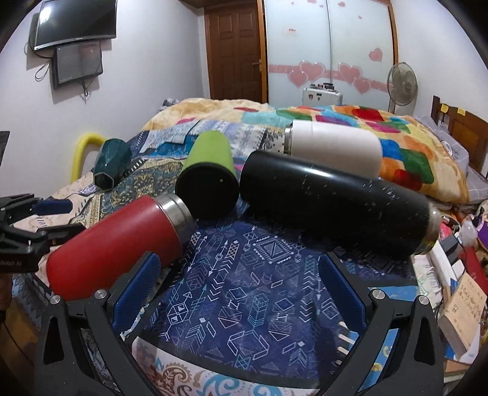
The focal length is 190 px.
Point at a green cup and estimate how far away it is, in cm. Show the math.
Position in the image: (207, 186)
Edges: (176, 182), (235, 170)
Apparent span = √((235 - 176)² + (182 - 170)²) = 60 px
Physical span ≈ 5.8 cm
Distance from the camera = focal length · physical span / apparent span = 190 · 5.8 / 60 = 18.4 cm
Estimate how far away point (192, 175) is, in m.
0.17
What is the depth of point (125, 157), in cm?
30.4
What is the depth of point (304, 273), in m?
0.14
